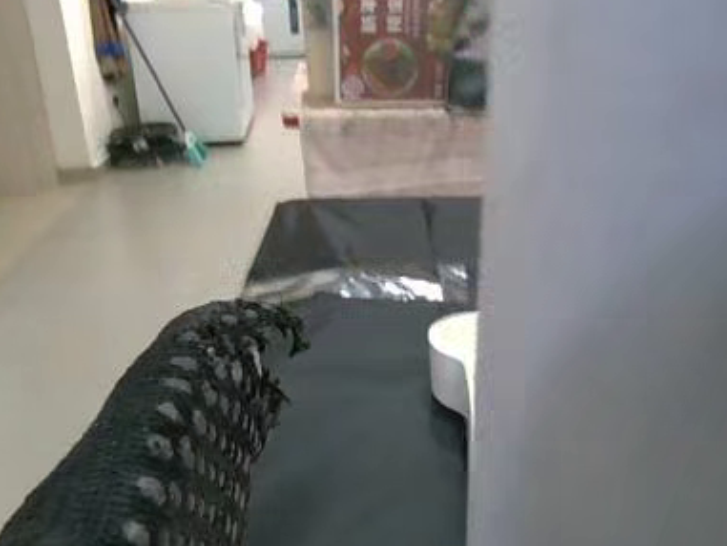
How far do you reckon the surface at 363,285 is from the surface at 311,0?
Roughly 74.1 cm.

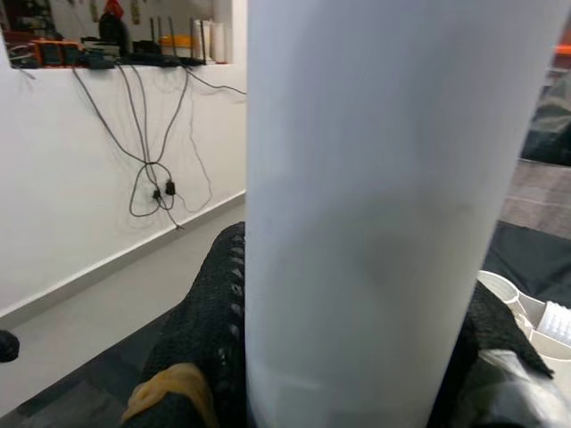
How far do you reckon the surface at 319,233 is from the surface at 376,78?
Roughly 2.5 cm.

